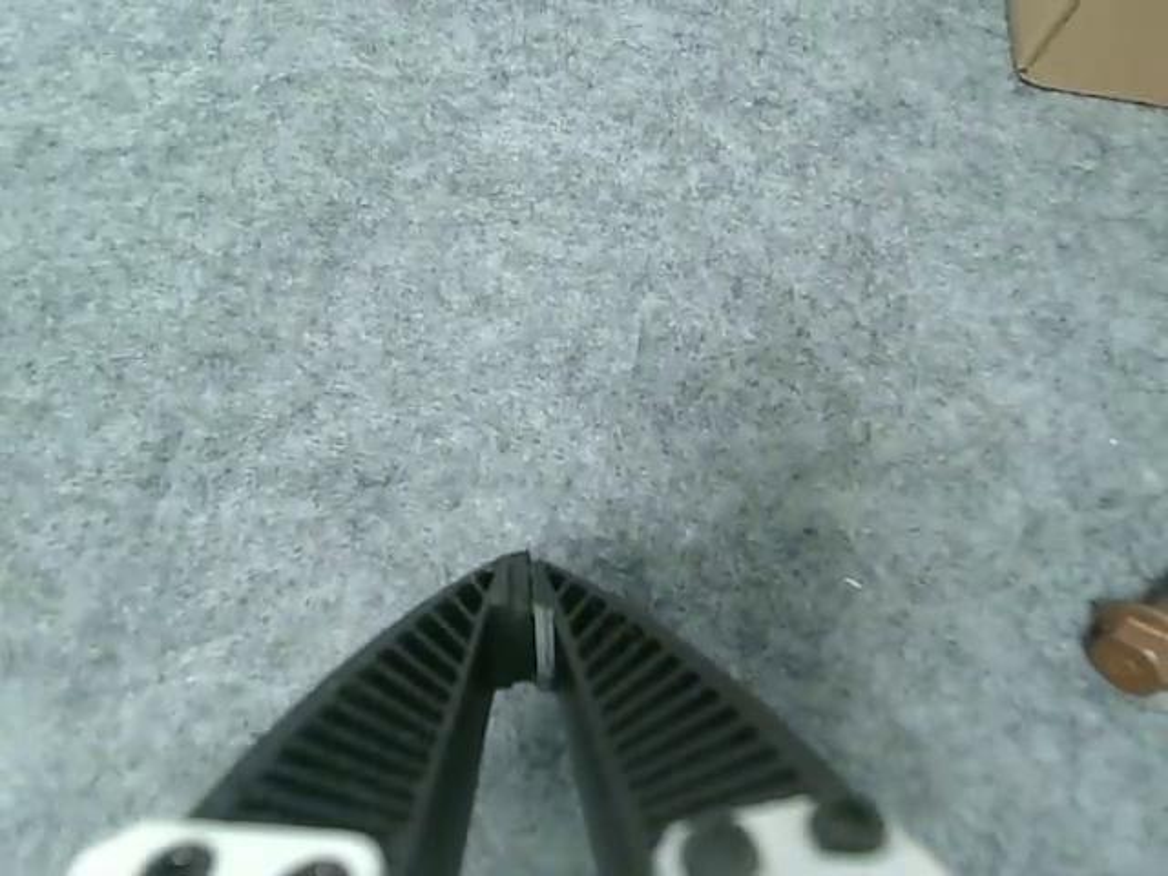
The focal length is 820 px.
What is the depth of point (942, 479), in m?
0.191
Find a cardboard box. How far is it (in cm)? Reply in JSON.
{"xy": [1088, 46], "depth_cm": 22.9}
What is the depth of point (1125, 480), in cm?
19.6
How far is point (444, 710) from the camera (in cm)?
9.5
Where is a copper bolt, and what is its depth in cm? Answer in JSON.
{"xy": [1128, 630], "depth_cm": 16.8}
